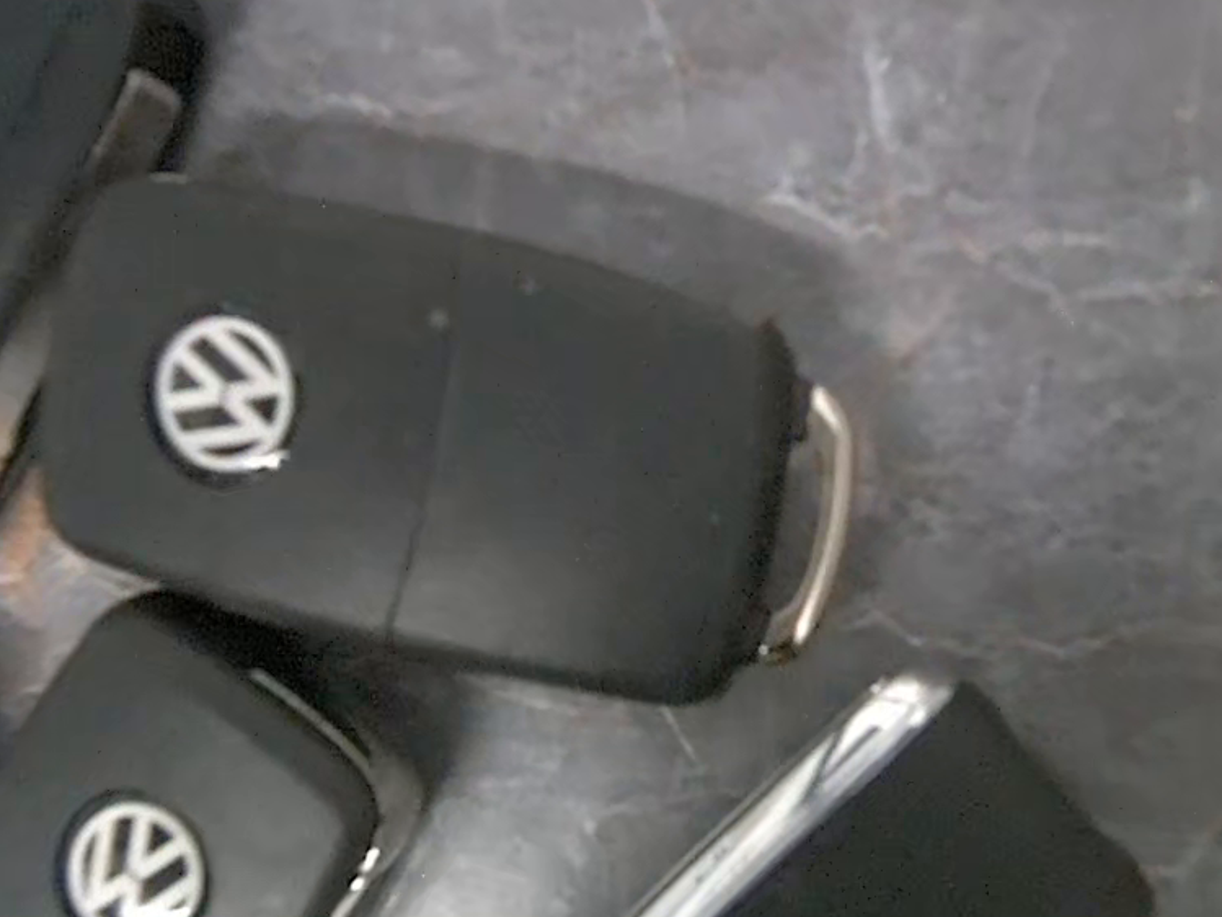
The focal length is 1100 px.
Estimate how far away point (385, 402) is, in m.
0.089
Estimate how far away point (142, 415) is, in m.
0.090
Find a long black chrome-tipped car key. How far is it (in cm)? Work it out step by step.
Pixel: (408, 436)
Edges: (54, 357), (846, 531)
Apparent size = √((846 − 54)² + (531 − 357)²) = 811 px
True size ≈ 6.8 cm
Distance from the camera = focal length × true size ÷ apparent size = 1100 × 6.8 ÷ 811 = 9.2 cm
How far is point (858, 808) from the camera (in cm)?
8.8
